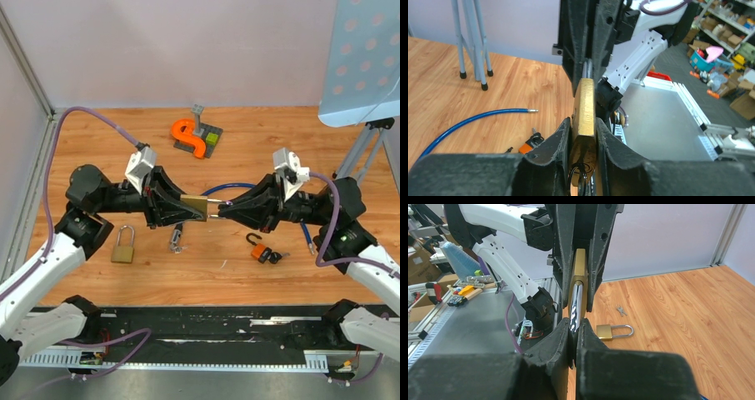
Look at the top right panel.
Q1. Judge whether point [705, 112] lies more than 6000 millimeters away from the camera.
A1. No

Q2. Looking at this photo, is point [432, 23] farther from the camera than the brass padlock at [587, 102]?
A2. Yes

Q3. What depth does the camera see point [626, 141] at? No need to be exact.
A3. 589 millimeters

Q4. How far is point [688, 40] to the brass padlock at [587, 102]? No need to be exact.
A4. 5098 millimeters

